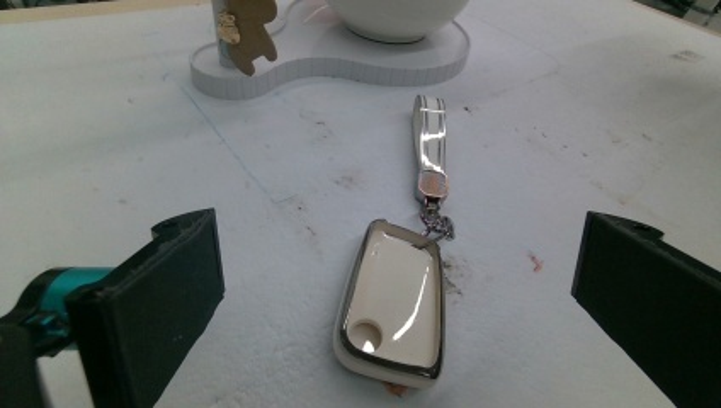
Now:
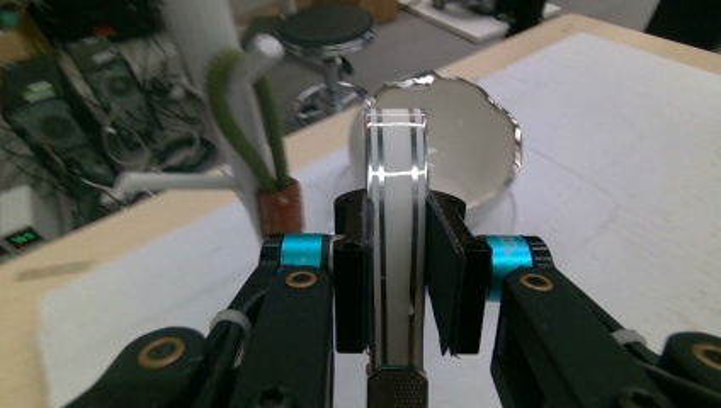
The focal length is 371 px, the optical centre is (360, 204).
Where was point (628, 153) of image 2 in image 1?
[573, 39]
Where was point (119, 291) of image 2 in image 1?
[25, 44]
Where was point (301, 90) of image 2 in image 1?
hidden
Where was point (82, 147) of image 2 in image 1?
out of view
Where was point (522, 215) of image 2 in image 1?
[474, 57]
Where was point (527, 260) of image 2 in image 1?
on the gripper
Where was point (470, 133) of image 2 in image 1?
out of view
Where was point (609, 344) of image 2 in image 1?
on the gripper
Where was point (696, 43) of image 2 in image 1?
hidden
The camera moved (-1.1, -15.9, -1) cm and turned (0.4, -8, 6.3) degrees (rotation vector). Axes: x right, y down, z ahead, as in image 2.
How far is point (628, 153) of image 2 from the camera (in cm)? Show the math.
Same point in image 1: (573, 39)
Lens distortion: small
Corrected for the turn = (573, 39) rotated by (-0.4, 8, -6.3) degrees = (625, -1)
Shift in y = -1 - 153 = -154 px
Pixels from centre = -1 - 204 = -205 px
Depth = (focal length * move down - pixels from centre * move ahead) / shift = (371 * (-15.9) - (-205) * (-1)) / (-154) = (-5898.9 - 205) / (-154) = -6103.9 / (-154) = 39.6 cm
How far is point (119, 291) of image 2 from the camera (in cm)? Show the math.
Same point in image 1: (25, 44)
Lens distortion: small
Corrected for the turn = (25, 44) rotated by (-0.4, 8, -6.3) degrees = (97, 95)
Shift in y = 95 - 291 = -196 px
Pixels from centre = 95 - 204 = -109 px
Depth = (focal length * move down - pixels from centre * move ahead) / shift = (371 * (-15.9) - (-109) * (-1)) / (-196) = (-5898.9 - 109) / (-196) = -6007.9 / (-196) = 30.7 cm
